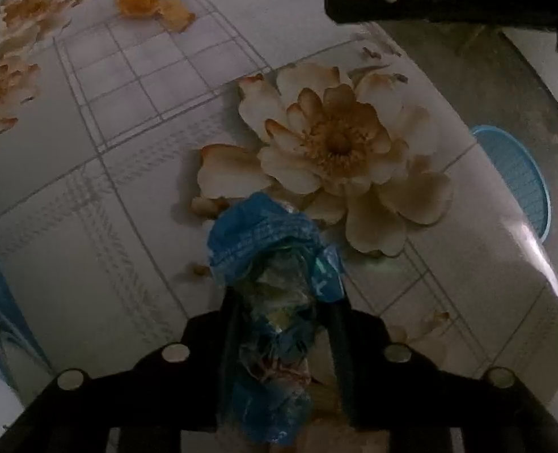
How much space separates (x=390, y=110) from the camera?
180 mm

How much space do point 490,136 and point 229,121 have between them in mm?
617

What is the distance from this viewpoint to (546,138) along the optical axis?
0.933m

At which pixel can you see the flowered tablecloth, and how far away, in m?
(143,141), 0.150 m

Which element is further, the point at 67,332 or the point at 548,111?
the point at 548,111

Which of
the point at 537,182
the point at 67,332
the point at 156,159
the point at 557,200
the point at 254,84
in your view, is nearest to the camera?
the point at 67,332

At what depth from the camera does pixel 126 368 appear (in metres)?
0.119

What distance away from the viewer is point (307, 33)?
0.190 metres

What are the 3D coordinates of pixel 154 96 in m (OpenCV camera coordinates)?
(-0.063, -0.065, 0.159)

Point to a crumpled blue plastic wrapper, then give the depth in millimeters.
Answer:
(273, 232), 101 millimeters

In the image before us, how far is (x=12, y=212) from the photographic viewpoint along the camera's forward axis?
0.127m

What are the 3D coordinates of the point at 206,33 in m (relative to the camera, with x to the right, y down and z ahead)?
(-0.042, -0.112, 0.178)

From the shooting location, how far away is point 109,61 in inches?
6.35

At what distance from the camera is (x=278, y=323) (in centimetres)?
9.5

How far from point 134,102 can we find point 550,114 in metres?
1.445

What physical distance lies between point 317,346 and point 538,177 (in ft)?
2.218

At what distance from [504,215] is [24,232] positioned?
0.252 meters

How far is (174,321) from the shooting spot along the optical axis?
5.05 inches

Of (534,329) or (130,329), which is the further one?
(534,329)
